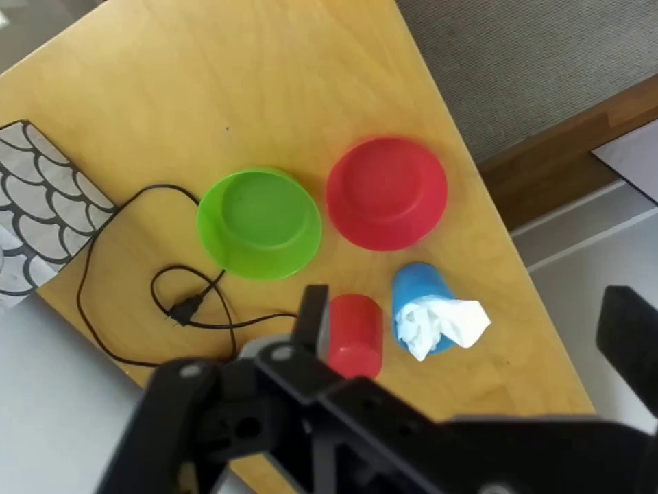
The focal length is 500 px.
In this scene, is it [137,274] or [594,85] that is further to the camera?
[594,85]

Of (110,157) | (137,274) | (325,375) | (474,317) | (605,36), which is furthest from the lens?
(605,36)

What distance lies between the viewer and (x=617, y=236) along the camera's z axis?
115.1cm

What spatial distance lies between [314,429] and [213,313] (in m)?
0.512

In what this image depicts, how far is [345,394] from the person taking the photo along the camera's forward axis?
0.093 m

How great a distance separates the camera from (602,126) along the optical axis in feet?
4.177

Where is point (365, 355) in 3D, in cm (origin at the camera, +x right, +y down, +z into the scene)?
(3.9, 11.2, 52.1)

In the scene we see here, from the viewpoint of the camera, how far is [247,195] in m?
0.523

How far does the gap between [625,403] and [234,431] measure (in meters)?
0.930

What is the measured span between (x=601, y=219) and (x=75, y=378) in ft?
3.893

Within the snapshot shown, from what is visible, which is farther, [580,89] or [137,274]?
[580,89]

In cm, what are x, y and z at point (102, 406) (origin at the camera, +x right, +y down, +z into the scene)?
(-26.7, 18.9, 61.7)

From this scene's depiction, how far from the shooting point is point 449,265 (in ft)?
1.862

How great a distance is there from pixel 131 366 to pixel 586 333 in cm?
84.8

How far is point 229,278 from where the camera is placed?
1.867 feet

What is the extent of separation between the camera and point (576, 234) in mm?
1239

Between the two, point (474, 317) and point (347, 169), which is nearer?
point (474, 317)

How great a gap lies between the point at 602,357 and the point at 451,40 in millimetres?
778

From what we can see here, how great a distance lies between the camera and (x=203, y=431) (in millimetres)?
99

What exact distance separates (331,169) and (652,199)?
0.900 metres

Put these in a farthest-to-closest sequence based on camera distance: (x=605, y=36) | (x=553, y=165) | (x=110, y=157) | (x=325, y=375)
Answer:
(x=553, y=165) > (x=605, y=36) > (x=110, y=157) > (x=325, y=375)

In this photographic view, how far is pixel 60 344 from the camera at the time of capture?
607 millimetres

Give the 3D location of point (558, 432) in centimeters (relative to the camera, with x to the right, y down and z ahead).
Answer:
(4.2, 3.4, 8.9)
